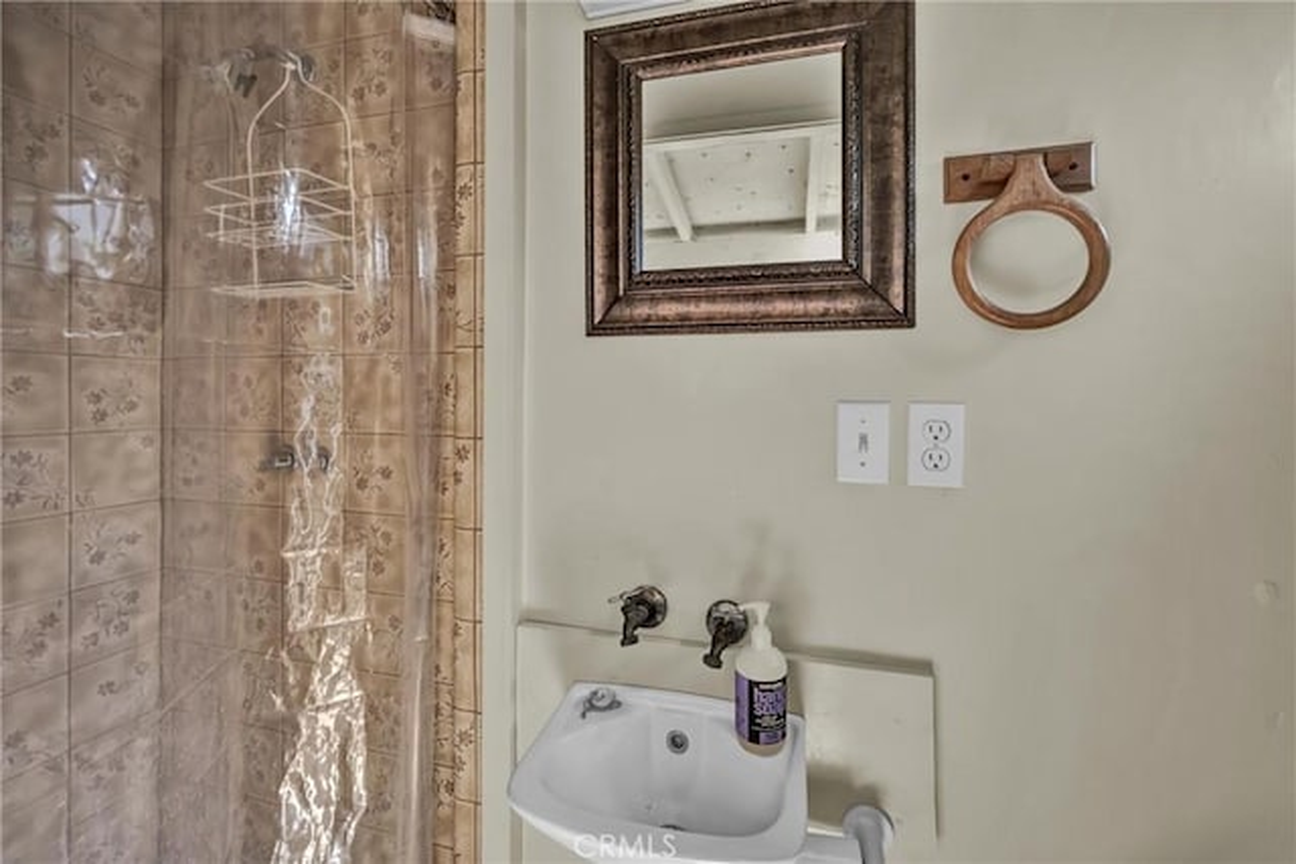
Prompt: So how far is the mirror glass seen at (744, 164) from the soap dispenser bottle seen at (760, 686)? Give it in inches. Return JSON.
Response: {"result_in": 32.1}

Prompt: So how far is the wooden towel ring seen at (1033, 199) from the beige wall tile seen at (116, 96)? Give it in inches. Return JSON.
Response: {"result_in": 57.4}

Prompt: So how far is the spot at pixel (219, 494) from the spot at pixel (697, 737)? Give it in inches. Return JSON.
Response: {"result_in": 34.7}

Prompt: So how far is the spot at pixel (928, 61) from the spot at pixel (11, 304)? Give it in inches. Return JSON.
Response: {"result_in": 56.9}

Prompt: From where this photo was taken, how far away is the wooden towel ring? Give it in inches. Return JSON.
Response: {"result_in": 41.5}

Prompt: Tell me which of the soap dispenser bottle and the spot at pixel (219, 494) is more distant from the lens. Return JSON.
Response: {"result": "spot at pixel (219, 494)"}

Prompt: What distance separates the beige wall tile seen at (116, 96) from the camera? Give it in inches. Return JSON.
Response: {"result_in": 48.0}

